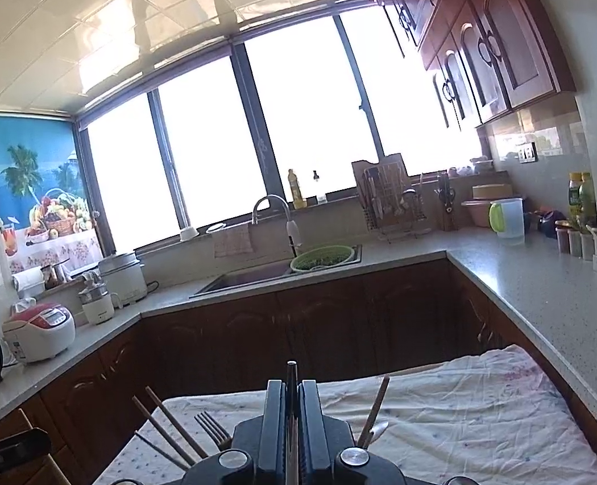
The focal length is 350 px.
Compute the depth of point [280, 449] in camera coordinates. In centimeters, please.
around 7.8 centimeters
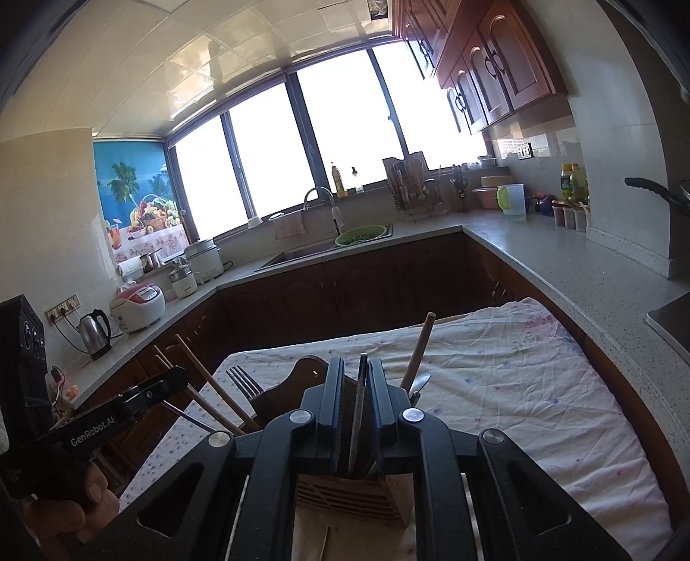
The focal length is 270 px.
Compute the depth of point [296, 357] in camera coordinates. In centimeters, please.
around 57.1 centimeters
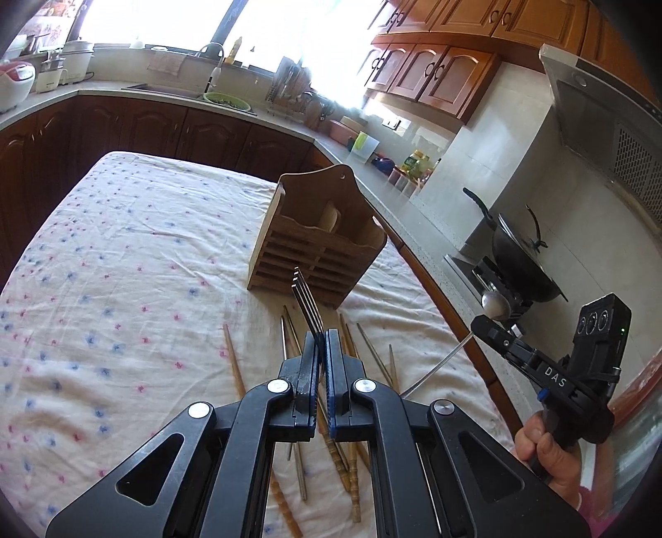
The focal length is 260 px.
Compute the depth of point [322, 487] in camera coordinates. In centimeters, please.
around 17.5 centimeters
